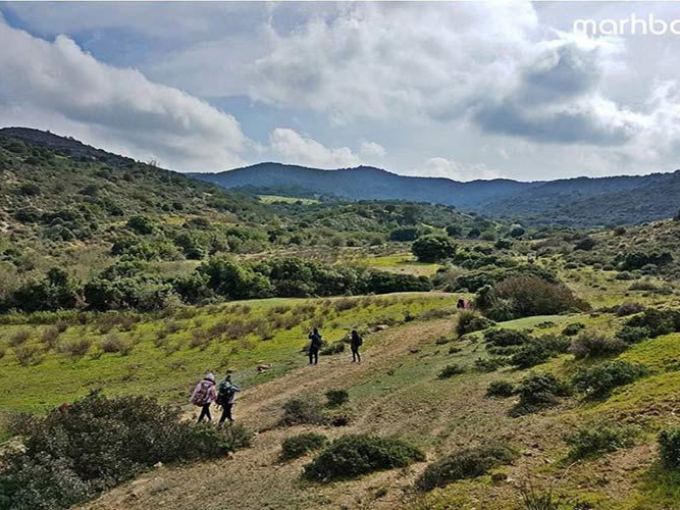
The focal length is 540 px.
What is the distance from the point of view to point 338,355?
26.0 m

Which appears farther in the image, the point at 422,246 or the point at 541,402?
the point at 422,246

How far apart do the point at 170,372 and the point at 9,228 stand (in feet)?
206

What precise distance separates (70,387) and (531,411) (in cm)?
1742

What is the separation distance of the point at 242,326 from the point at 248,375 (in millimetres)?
10301

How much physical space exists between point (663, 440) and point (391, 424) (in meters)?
7.14

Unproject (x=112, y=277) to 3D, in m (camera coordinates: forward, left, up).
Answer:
(47.13, 20.33, -2.06)

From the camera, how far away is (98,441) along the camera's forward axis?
1214 cm

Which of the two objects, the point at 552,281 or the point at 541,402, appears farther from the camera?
the point at 552,281

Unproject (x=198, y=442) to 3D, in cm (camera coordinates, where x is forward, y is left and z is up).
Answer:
(1308, 349, -461)

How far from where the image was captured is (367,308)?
42420 millimetres

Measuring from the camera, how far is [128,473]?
11.9m

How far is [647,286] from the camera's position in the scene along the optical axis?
4072 cm

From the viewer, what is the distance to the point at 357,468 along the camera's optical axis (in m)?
10.1

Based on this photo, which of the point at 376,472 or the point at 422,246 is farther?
the point at 422,246

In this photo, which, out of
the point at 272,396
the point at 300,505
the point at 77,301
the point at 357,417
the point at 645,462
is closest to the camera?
the point at 645,462

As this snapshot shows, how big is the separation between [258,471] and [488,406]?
5848 millimetres

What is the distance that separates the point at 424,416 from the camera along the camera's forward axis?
1376 cm

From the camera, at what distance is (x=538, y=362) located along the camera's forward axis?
54.7 feet

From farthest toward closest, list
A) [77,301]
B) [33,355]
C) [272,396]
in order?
[77,301]
[33,355]
[272,396]

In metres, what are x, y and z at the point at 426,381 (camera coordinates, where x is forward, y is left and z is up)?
(17.77, -2.83, -4.17)

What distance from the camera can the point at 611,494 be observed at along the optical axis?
6.88m

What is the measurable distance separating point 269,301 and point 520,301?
859 inches
